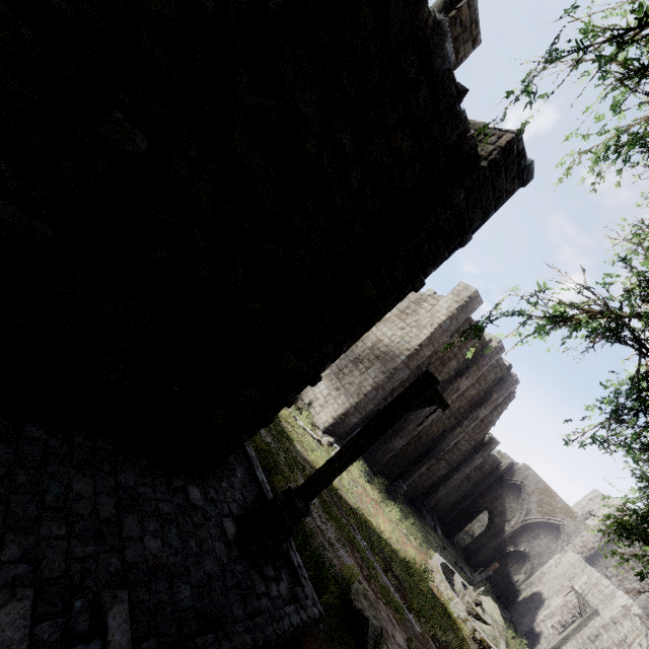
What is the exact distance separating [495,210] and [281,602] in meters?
8.58

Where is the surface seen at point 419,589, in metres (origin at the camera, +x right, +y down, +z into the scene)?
(3.73, 10.44, 12.78)

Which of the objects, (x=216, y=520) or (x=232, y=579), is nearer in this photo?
(x=232, y=579)

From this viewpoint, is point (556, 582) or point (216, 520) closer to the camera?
point (216, 520)

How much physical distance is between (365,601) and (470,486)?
24.9 meters

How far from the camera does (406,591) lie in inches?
464

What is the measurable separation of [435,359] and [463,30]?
51.7 ft

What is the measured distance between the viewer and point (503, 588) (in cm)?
2823

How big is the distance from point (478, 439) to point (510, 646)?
12.5 m

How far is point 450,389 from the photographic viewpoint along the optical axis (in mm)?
21750

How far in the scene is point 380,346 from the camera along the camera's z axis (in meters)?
21.1

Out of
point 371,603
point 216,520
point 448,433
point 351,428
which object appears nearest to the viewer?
point 216,520

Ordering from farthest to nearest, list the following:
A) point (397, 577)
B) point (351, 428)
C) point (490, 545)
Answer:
point (490, 545) > point (351, 428) > point (397, 577)

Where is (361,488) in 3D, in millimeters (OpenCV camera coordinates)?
(1935, 8564, 16969)

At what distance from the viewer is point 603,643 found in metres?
18.0

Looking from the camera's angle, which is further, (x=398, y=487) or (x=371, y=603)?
(x=398, y=487)

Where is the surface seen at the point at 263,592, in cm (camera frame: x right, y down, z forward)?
(-107, 468, 566)

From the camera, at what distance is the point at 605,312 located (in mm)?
3572

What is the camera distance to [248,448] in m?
8.75

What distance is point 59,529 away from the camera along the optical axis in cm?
392

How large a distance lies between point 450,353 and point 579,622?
51.6 ft

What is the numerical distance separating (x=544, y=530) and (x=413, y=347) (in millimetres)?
23682

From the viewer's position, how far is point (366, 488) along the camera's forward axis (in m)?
17.2
